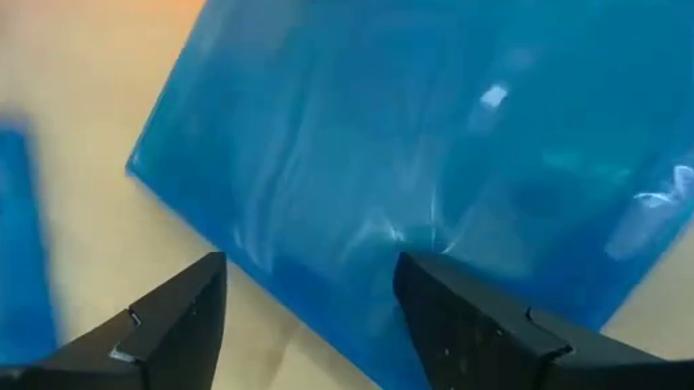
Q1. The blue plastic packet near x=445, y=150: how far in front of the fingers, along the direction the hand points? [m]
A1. around 0.005m

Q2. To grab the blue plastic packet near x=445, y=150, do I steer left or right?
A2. right

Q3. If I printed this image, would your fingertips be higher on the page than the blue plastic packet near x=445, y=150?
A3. no

